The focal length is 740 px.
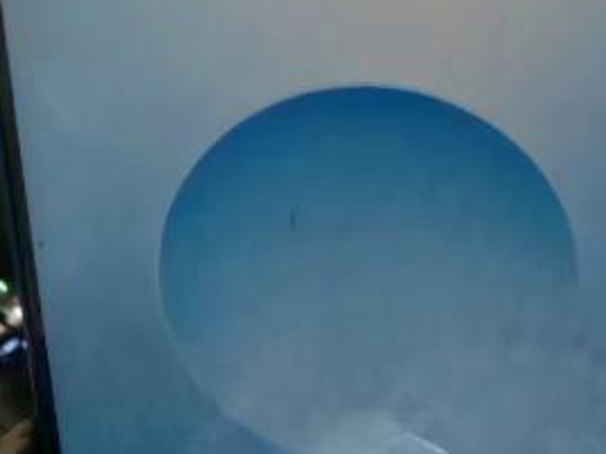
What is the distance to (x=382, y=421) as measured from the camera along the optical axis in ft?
0.279

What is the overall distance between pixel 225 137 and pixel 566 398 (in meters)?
0.048

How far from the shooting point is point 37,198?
0.079m

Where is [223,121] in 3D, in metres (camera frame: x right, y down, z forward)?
(-0.008, -0.010, 0.073)

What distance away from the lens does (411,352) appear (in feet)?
0.267

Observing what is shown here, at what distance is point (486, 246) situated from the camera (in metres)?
0.075

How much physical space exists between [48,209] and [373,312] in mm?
36

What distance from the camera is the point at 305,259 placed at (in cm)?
7.8

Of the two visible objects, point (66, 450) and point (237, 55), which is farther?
point (66, 450)

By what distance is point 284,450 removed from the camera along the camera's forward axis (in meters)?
0.088

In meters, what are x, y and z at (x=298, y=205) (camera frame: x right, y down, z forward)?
(0.000, -0.002, 0.076)

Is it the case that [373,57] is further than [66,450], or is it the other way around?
[66,450]

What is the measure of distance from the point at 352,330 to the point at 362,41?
3.1cm

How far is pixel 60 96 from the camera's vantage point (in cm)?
7.4

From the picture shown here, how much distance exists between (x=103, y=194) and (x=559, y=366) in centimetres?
5.2

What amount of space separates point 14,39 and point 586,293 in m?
0.063

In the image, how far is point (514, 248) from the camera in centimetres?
7.5

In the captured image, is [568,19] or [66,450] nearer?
[568,19]

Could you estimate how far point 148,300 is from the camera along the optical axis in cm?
8.2

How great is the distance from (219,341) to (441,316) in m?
0.025

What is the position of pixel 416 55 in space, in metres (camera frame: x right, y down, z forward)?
(0.011, -0.016, 0.068)
